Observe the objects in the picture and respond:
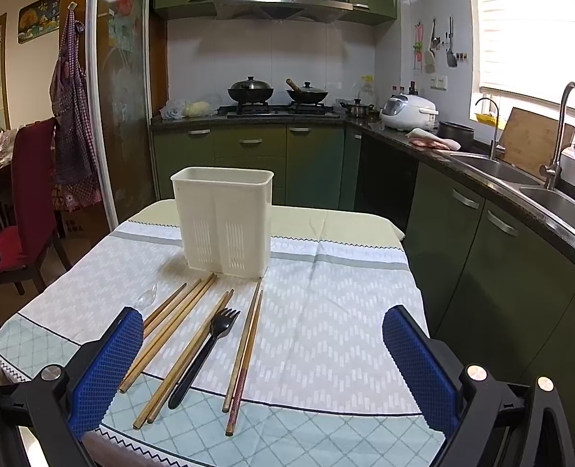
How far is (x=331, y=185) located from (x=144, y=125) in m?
1.342

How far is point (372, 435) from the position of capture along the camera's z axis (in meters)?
0.234

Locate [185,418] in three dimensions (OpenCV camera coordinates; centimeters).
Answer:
(-9.9, 18.9, 24.2)

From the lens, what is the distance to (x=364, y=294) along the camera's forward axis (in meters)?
0.433

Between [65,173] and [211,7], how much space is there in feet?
4.927

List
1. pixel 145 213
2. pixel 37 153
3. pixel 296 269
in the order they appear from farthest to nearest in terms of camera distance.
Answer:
pixel 37 153
pixel 145 213
pixel 296 269

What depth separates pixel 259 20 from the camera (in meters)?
1.887

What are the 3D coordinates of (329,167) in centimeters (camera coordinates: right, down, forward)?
(29.9, -45.3, 199.8)

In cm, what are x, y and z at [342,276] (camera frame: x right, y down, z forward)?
(9.0, 7.0, 46.9)

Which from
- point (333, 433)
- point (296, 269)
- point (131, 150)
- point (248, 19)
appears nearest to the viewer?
point (333, 433)

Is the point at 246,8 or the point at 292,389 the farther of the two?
the point at 246,8

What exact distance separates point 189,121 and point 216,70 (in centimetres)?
66.1

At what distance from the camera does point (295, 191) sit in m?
2.048

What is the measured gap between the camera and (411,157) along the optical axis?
1.140 meters

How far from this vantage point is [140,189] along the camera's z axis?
1.579 m

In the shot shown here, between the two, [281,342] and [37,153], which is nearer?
[281,342]

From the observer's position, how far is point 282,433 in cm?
23.7

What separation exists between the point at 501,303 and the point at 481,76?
4.314ft

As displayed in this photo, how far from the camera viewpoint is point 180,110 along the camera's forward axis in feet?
5.971

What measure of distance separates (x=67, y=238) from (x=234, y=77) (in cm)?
188.4

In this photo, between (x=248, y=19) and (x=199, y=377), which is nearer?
(x=199, y=377)

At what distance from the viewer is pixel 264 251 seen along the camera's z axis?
17.13 inches

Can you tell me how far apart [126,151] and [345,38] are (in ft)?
6.415
